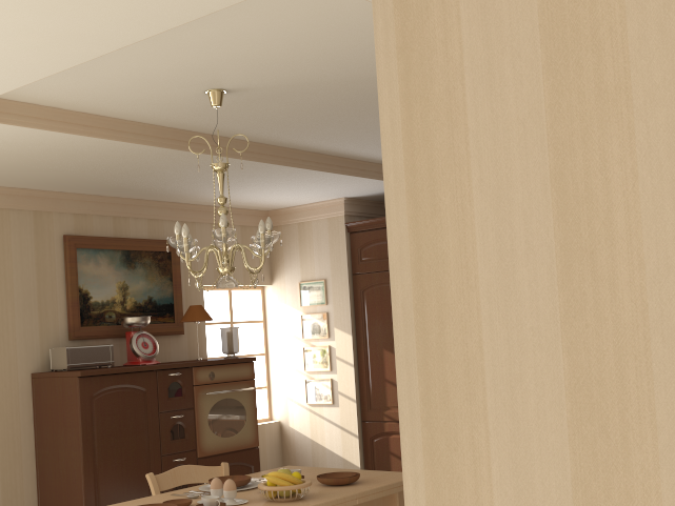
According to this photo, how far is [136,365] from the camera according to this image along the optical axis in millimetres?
6094

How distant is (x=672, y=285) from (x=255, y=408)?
526 cm

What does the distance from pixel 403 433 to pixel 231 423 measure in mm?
4668

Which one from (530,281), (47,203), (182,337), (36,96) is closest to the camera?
(530,281)

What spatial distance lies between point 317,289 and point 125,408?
2.07 m

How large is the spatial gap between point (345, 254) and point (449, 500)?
17.5ft

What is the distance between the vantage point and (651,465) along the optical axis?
5.06 feet

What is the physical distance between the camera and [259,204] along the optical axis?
7.16m

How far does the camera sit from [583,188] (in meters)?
1.63

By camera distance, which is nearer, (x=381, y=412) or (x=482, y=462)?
(x=482, y=462)

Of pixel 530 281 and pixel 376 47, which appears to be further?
pixel 376 47

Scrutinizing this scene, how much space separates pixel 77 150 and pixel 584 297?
3687mm

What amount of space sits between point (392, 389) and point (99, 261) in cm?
230

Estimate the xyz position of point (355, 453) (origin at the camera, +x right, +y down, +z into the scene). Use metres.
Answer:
(0.14, 1.52, 6.99)

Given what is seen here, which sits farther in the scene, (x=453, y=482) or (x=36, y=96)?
(x=36, y=96)

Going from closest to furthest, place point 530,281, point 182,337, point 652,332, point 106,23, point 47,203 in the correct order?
point 652,332
point 530,281
point 106,23
point 47,203
point 182,337

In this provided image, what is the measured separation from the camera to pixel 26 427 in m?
5.66

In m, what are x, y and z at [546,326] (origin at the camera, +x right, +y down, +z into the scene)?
(0.37, 0.13, 1.67)

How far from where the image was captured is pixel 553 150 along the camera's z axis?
1.67m

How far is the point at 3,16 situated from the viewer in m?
2.84

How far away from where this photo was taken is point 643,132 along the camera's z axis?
157 cm

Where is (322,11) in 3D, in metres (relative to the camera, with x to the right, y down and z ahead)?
(-0.05, -0.84, 3.30)

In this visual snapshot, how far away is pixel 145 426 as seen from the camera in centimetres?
579
